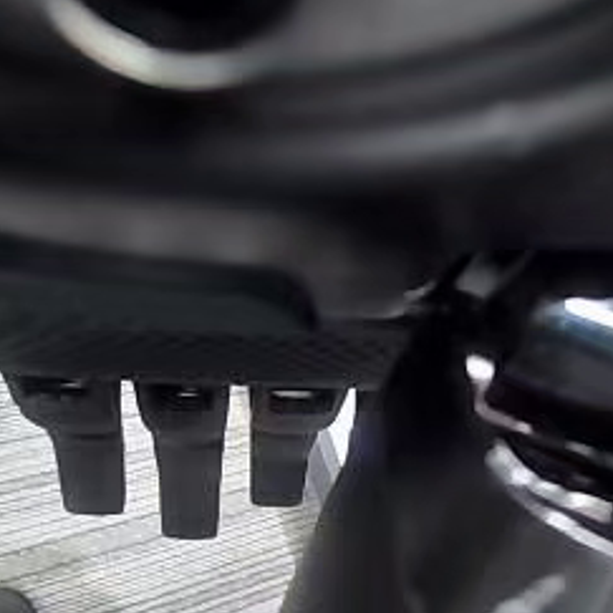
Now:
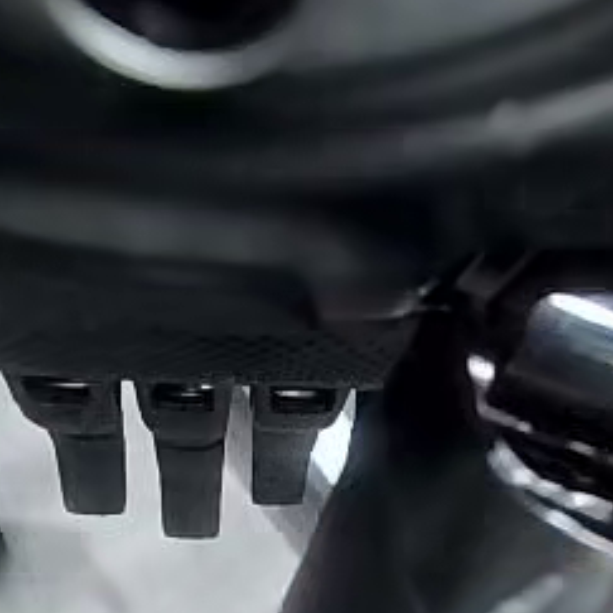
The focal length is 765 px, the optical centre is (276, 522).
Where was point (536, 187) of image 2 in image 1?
on the gripper
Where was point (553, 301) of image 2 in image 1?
moved
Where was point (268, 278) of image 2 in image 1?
on the gripper
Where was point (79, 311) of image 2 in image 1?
on the gripper
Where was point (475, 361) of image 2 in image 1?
on the gripper
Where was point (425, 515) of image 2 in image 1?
on the gripper
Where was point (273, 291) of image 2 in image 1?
on the gripper
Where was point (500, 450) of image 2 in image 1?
on the gripper
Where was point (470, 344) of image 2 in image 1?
on the gripper
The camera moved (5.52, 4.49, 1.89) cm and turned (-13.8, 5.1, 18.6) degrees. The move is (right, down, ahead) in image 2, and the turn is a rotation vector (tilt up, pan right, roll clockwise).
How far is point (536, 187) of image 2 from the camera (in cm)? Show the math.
Match in image 1: it moves with the camera, so can't triangulate
Estimated depth ≈ 5.3 cm
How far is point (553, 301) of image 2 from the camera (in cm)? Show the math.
Match in image 1: it moved, so can't triangulate
Estimated depth ≈ 5.8 cm
